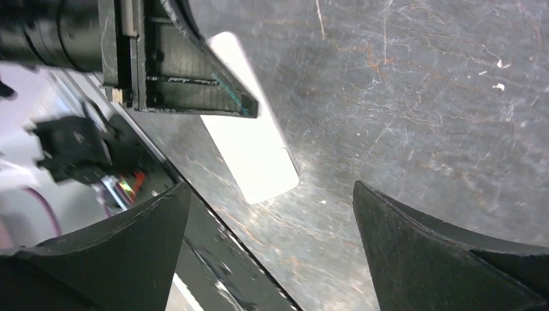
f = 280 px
Who's farther from the camera here, the surface at (150, 205) or the remote at (256, 151)?

the remote at (256, 151)

Is the surface at (397, 190) more distant from the camera than 80 centimetres? Answer yes or no.

no

The surface at (510, 131) or the surface at (82, 112), which one's closer?

the surface at (510, 131)

